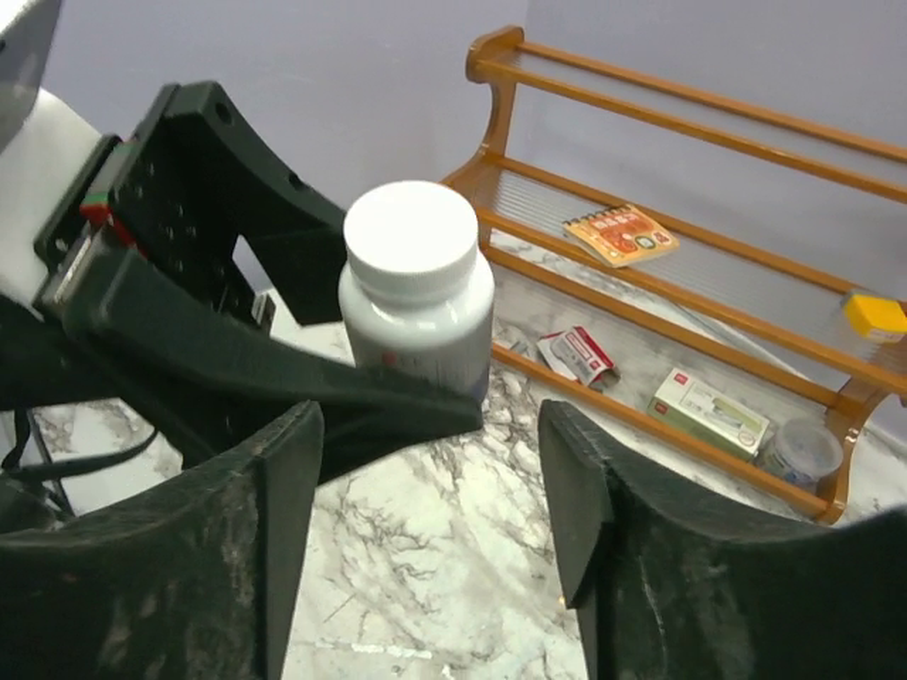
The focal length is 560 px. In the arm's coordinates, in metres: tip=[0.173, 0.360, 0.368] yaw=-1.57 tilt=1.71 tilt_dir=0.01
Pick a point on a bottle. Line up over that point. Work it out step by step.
Bottle: pixel (415, 289)
Spot straight below the gripper: below the image
Offset right in the image ≈ -0.006 m
Offset up in the image ≈ 0.026 m
Image right, in the arm's axes = (cos(yaw), sin(yaw)) = (cos(-1.57), sin(-1.57)) = (0.001, -1.000)
Image up, in the arm's axes = (-sin(yaw), cos(yaw)) = (1.000, 0.001)
Move = offset right * image right + offset up * image up = -0.006 * (0.001, -1.000) + 0.026 * (1.000, 0.001) = (0.026, 0.006) m
Target = tip + move = (0.173, 0.360) + (0.026, 0.006) = (0.199, 0.366) m
Distance to move = sqrt(0.026^2 + 0.006^2) = 0.027 m
Lined up to begin with (within 0.02 m)? 0.027 >= 0.02, so no
